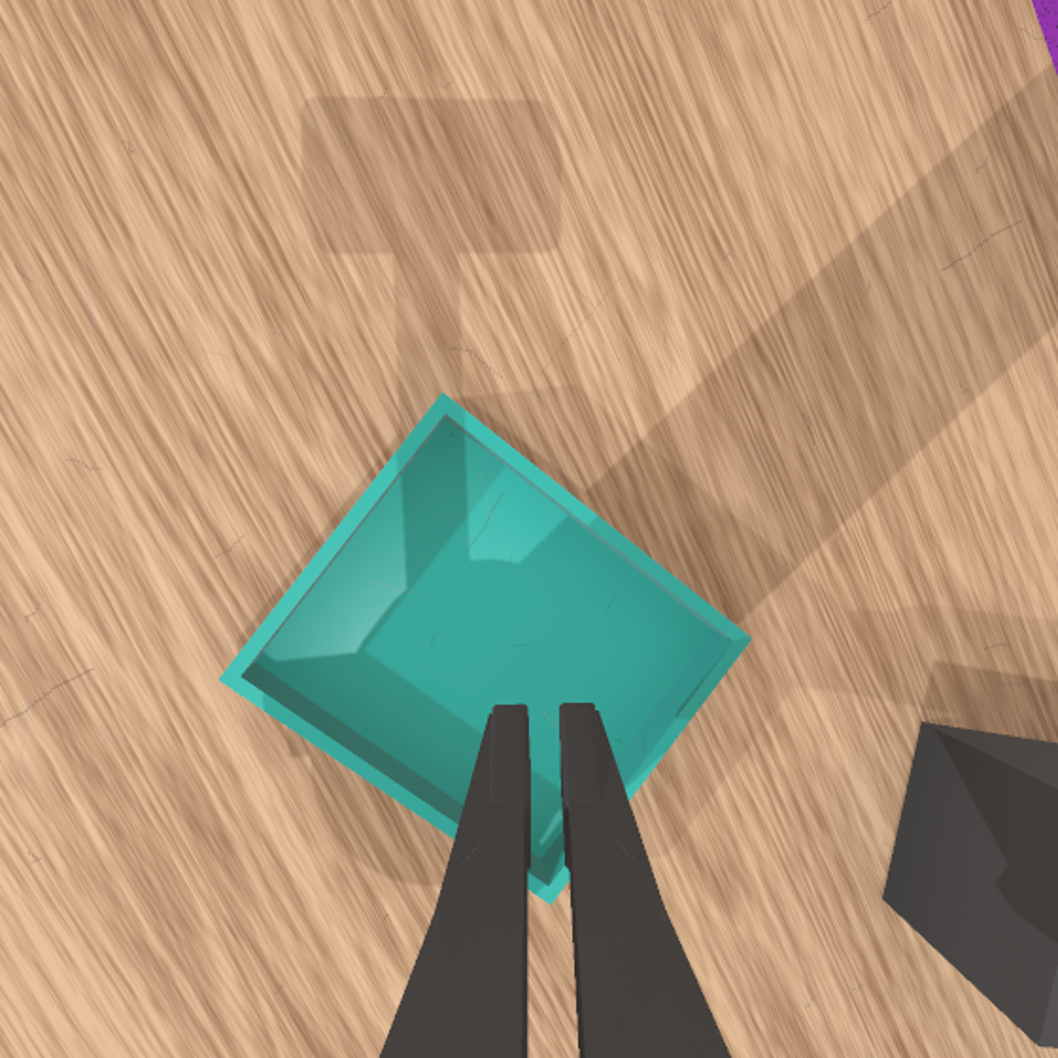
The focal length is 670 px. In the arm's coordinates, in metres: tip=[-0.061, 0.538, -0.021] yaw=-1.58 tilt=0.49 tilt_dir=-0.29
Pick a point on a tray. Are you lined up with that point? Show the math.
Tray: at (480, 631)
Where the gripper would land: (523, 683)
Offset right in the picture ~ -0.009 m
Offset up in the picture ~ 0.014 m
Picture right, in the arm's axes = (cos(yaw), sin(yaw)) = (cos(-1.58), sin(-1.58)) = (-0.009, -1.000)
Picture up, in the arm's axes = (-sin(yaw), cos(yaw)) = (1.000, -0.009)
Move = offset right * picture right + offset up * picture up = -0.009 * (-0.009, -1.000) + 0.014 * (1.000, -0.009) = (0.014, 0.009) m
Target = tip + move = (-0.061, 0.538) + (0.014, 0.009) = (-0.047, 0.547) m
Length of the move = sqrt(0.014**2 + 0.009**2) = 0.017 m
Lined up (within 0.02 m)? 0.017 < 0.02, so yes
